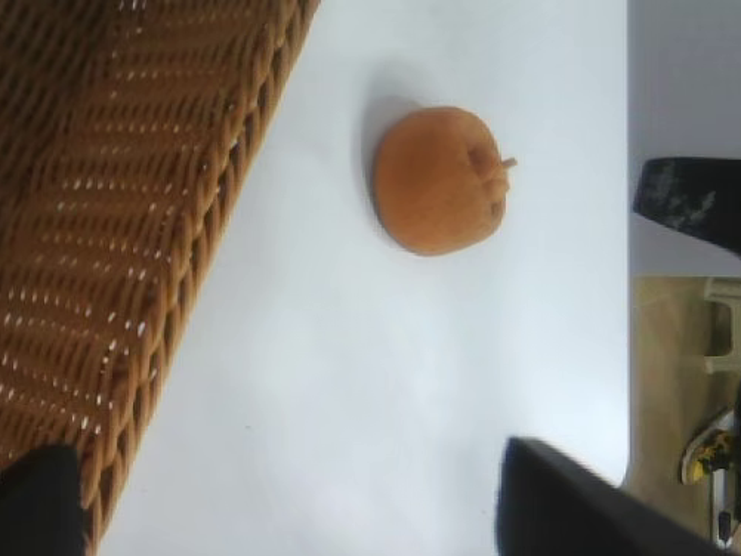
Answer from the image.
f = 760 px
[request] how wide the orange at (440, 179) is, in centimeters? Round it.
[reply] 8 centimeters
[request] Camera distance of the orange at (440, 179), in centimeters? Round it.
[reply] 40 centimeters
